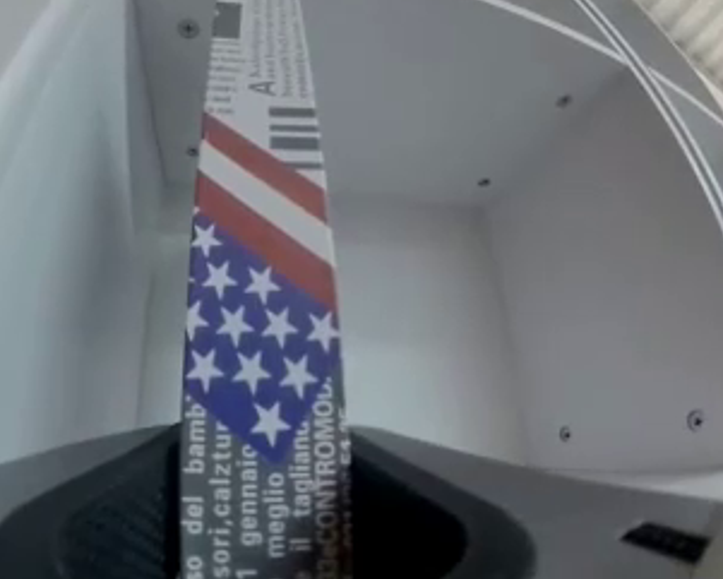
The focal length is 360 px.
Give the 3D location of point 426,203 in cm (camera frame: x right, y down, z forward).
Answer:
(7.9, -10.1, 43.3)

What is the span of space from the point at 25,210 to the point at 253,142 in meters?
0.079

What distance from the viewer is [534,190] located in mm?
379

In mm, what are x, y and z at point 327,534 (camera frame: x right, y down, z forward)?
(-5, 53, 73)

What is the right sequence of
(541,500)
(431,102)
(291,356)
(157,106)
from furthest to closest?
(431,102)
(157,106)
(291,356)
(541,500)

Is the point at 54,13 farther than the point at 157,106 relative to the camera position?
No

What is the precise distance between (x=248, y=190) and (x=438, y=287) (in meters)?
0.331

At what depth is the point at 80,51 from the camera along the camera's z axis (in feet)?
0.328

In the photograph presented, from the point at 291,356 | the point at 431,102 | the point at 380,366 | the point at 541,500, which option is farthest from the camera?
the point at 380,366

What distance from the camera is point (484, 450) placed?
14.39 inches

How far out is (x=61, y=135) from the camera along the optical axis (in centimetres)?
9.8

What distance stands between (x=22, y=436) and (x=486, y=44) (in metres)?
0.345

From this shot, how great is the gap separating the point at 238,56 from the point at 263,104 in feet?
0.080

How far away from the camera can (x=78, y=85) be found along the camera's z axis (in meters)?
0.104

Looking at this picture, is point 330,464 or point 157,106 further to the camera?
point 157,106

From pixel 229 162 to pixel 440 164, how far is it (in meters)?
0.312

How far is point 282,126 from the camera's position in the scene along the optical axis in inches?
4.01

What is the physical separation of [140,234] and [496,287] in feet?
1.242

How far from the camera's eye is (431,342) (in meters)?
0.380

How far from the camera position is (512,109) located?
0.998 ft

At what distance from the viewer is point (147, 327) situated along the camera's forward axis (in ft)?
0.911

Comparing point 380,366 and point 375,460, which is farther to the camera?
point 380,366

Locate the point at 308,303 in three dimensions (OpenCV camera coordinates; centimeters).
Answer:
(-1.3, 0.4, 9.0)
